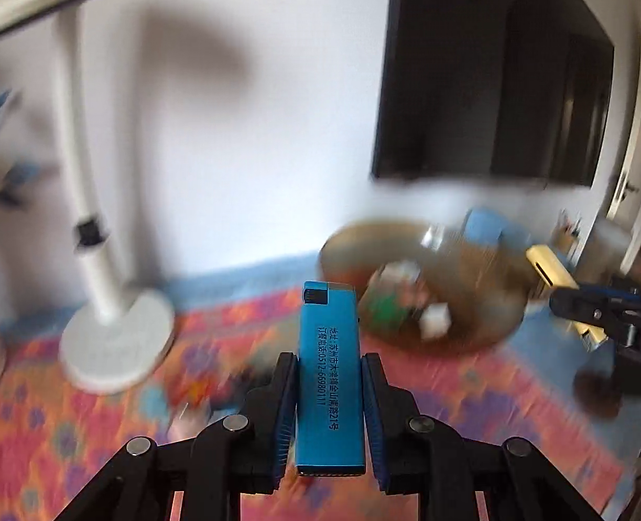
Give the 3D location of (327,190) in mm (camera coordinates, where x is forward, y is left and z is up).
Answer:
(501, -10, 111)

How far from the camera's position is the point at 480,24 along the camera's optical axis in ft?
1.104

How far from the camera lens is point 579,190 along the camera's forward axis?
3.232 feet

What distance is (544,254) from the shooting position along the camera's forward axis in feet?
0.557

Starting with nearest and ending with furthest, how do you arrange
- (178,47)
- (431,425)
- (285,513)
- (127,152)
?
(431,425) < (285,513) < (178,47) < (127,152)

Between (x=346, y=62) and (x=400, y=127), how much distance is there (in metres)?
0.131

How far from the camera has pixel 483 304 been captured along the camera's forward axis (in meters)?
0.412

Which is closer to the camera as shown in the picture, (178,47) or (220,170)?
(178,47)

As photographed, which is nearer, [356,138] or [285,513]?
[285,513]

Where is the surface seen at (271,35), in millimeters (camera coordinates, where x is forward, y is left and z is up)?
(339, 64, 292)

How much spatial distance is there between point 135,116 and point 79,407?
33.7cm

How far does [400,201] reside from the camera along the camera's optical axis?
58.2 cm

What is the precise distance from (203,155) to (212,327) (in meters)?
0.220

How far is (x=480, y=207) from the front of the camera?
2.308 feet

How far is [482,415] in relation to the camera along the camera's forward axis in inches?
10.93

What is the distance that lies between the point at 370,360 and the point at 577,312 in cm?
12.8

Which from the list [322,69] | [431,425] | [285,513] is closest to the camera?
[431,425]

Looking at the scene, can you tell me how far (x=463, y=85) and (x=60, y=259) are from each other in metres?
0.623

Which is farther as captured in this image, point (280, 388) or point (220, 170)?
point (220, 170)

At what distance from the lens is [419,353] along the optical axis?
0.958ft

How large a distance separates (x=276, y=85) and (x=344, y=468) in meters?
0.424

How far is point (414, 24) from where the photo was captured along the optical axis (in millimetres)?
310

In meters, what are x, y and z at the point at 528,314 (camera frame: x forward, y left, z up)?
(0.437, -0.335, -0.083)
